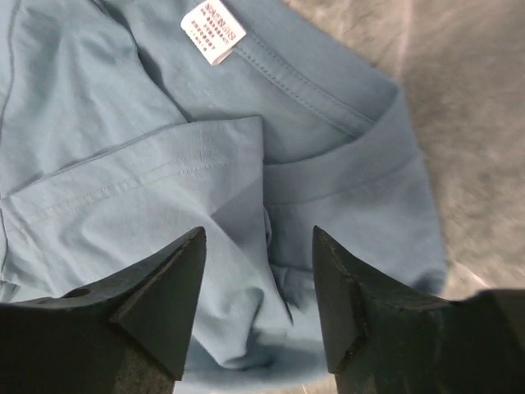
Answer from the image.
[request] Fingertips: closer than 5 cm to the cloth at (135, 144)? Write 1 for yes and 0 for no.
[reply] 0
